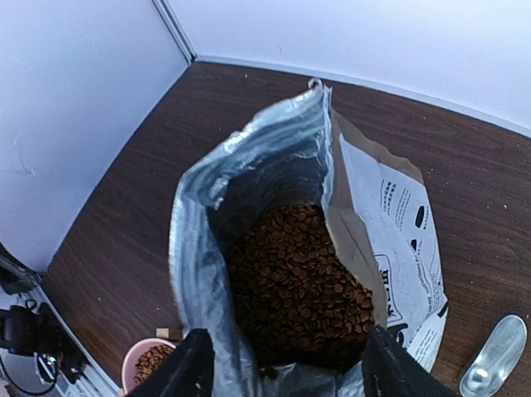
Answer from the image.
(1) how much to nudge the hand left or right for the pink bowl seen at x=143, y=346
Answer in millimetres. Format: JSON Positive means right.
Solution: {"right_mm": -202}
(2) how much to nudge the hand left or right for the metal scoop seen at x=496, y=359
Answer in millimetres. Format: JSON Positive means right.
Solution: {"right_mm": 253}
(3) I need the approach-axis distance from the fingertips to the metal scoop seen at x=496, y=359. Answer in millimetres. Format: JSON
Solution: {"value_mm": 83}
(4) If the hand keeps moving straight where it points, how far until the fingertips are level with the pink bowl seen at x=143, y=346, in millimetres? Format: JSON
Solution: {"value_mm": 168}
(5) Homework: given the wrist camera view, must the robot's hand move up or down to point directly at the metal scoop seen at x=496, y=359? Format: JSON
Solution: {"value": "down"}
